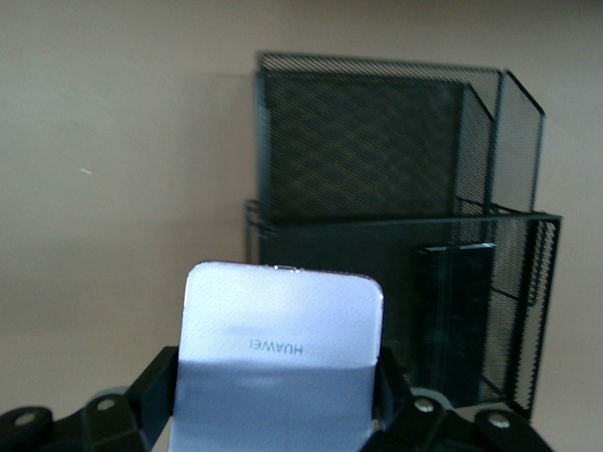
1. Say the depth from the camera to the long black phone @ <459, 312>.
0.315 metres
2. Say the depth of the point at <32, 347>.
0.383 metres
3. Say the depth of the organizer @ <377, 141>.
0.413 metres
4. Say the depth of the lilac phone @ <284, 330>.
0.134 metres
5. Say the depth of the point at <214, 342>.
0.134 metres
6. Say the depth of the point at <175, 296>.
0.403 metres
